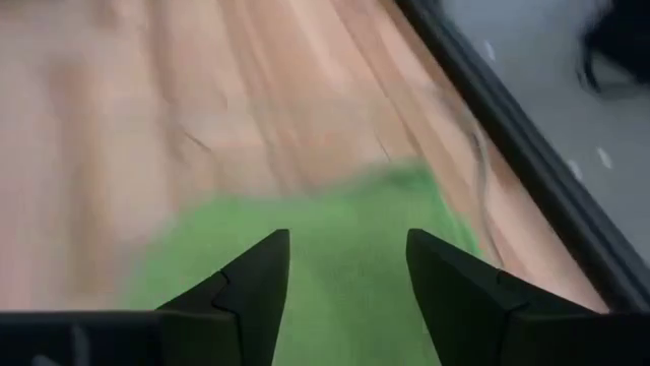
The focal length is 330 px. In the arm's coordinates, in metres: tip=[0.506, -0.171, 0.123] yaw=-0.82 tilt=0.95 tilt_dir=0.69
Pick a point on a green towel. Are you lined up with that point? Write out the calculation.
Green towel: pixel (352, 323)
Spot straight below the gripper: (322, 315)
Offset right in the picture ≈ 0.019 m
Offset up in the picture ≈ -0.004 m
Picture right, in the arm's axes = (cos(yaw), sin(yaw)) = (cos(-0.82), sin(-0.82)) = (0.682, -0.731)
Picture up, in the arm's axes = (-sin(yaw), cos(yaw)) = (0.731, 0.682)
Move = offset right * picture right + offset up * picture up = 0.019 * (0.682, -0.731) + (-0.004) * (0.731, 0.682) = (0.010, -0.017) m
New position = tip + move = (0.506, -0.171) + (0.010, -0.017) = (0.516, -0.188) m
Distance to move = sqrt(0.010^2 + (-0.017)^2) = 0.01972 m
Lined up (within 0.02 m)? 0.01972 < 0.02, so yes
